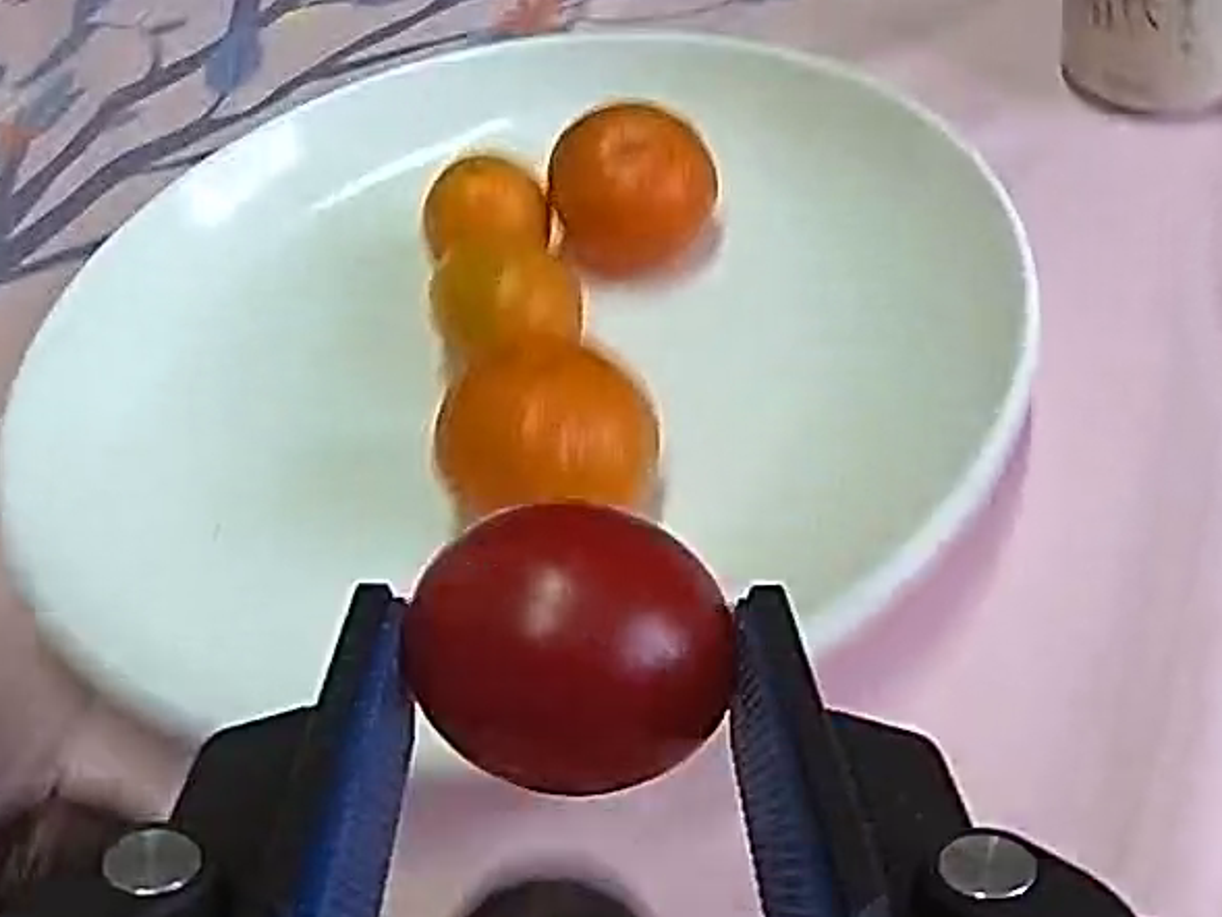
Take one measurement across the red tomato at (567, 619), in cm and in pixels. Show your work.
Real span ≈ 3.0 cm
Opposite edges: (567, 505), (567, 793)
Apparent span = 793 − 505 = 288 px
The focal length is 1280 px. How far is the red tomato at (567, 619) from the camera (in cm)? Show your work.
Depth = focal length × real span ÷ apparent span = 1280 × 3.0 ÷ 288 = 13.3 cm
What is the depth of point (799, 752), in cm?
9.4
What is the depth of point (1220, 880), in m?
0.190
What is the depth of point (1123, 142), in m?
0.365
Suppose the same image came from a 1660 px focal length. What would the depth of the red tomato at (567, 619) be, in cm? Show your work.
Depth = focal length × real span ÷ apparent span = 1660 × 3.0 ÷ 288 = 17.3 cm
